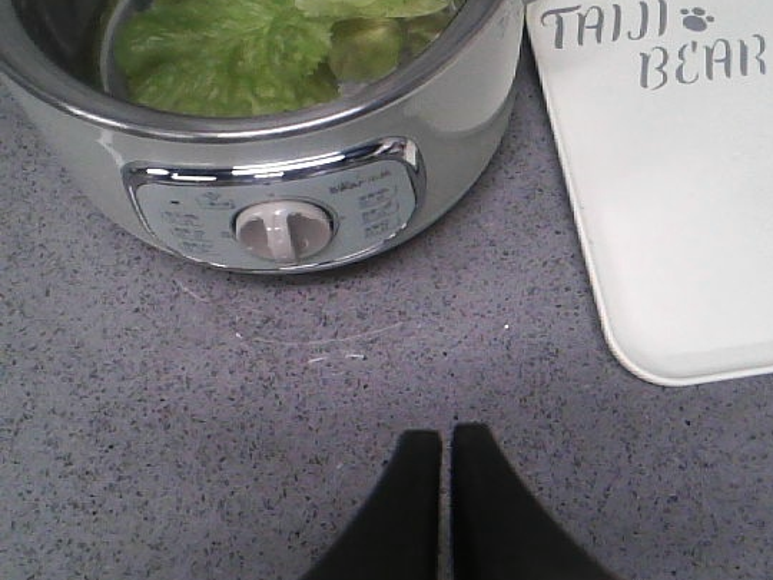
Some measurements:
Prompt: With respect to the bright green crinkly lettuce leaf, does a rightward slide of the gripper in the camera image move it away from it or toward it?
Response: away from it

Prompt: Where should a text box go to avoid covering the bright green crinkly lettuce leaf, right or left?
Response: right

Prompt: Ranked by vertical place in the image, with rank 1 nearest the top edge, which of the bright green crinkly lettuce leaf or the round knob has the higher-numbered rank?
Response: the round knob

